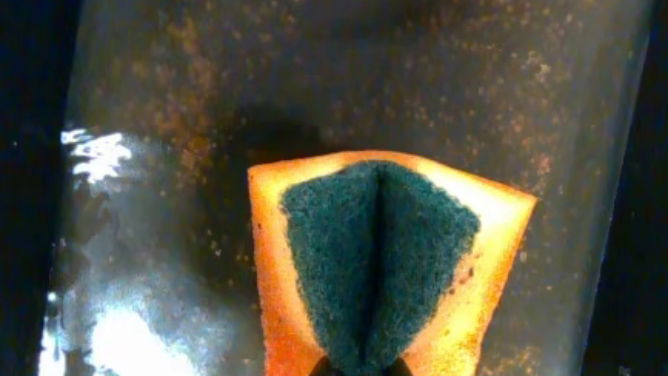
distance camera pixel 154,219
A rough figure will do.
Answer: 15 centimetres from the camera.
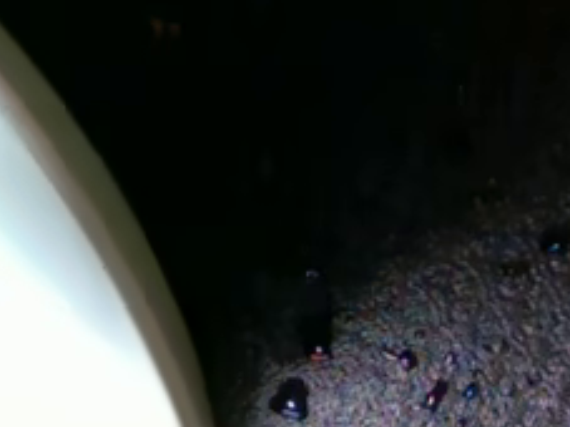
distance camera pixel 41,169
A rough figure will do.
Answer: 10 centimetres from the camera.
